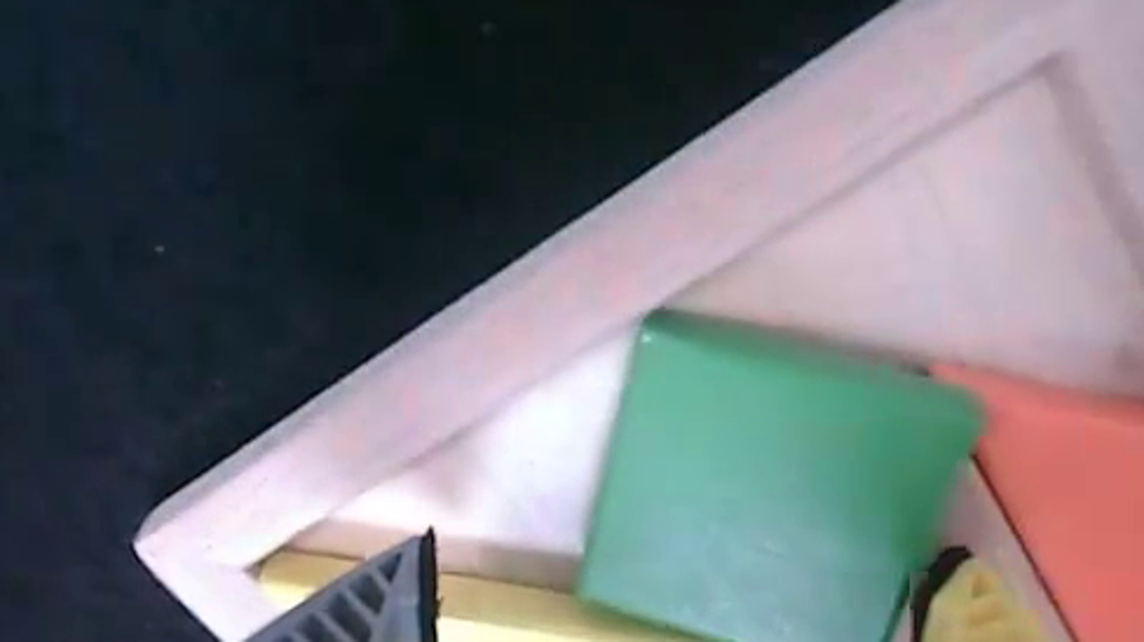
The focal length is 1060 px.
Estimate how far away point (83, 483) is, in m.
0.14
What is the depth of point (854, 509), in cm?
12.5
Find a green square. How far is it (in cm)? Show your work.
Pixel: (779, 469)
Edges: (610, 446), (936, 542)
Size in pixels = sqrt((936 - 610)^2 + (542 - 446)^2) = 340 px
Real size ≈ 4.0 cm
Distance from the camera = focal length * real size / size in pixels = 1060 * 4.0 / 340 = 12.5 cm
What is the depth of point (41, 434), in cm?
13.6
